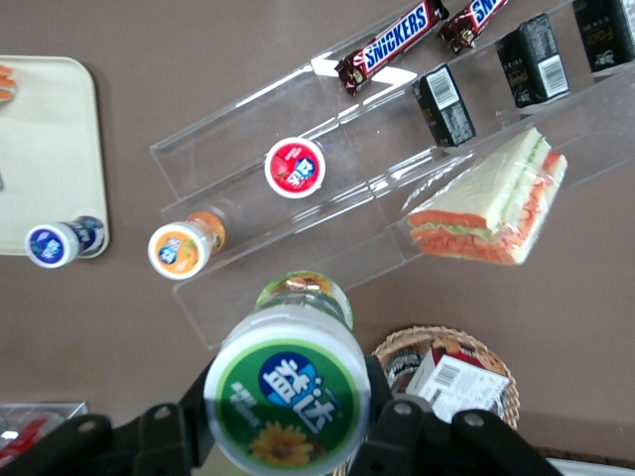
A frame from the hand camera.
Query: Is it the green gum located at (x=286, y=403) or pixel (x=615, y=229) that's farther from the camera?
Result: pixel (x=615, y=229)
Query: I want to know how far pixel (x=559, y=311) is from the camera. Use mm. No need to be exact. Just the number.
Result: 542
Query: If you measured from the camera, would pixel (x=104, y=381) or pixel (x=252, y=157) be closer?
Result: pixel (x=252, y=157)
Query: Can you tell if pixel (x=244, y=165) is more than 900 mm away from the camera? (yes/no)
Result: no
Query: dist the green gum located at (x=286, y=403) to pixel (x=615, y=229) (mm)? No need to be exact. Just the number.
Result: 572
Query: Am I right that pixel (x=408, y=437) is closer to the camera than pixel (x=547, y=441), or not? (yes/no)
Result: yes
